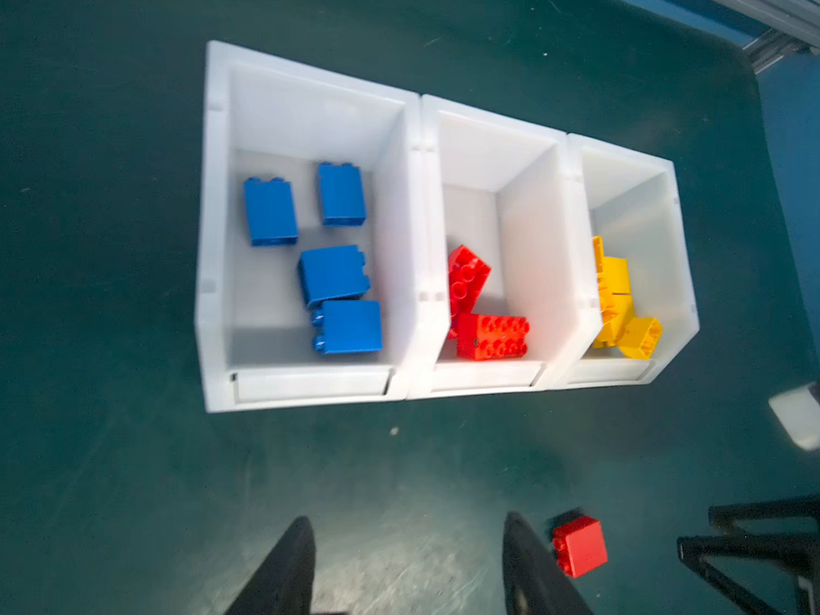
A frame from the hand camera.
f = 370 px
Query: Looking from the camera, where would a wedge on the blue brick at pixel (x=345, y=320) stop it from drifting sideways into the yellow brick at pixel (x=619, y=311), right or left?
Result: Right
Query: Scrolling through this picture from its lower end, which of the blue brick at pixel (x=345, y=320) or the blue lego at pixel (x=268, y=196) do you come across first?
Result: The blue brick
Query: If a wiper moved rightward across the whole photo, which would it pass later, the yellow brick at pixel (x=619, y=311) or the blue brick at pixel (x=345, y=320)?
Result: The yellow brick
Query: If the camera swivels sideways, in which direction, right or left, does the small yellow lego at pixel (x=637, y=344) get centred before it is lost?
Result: Right
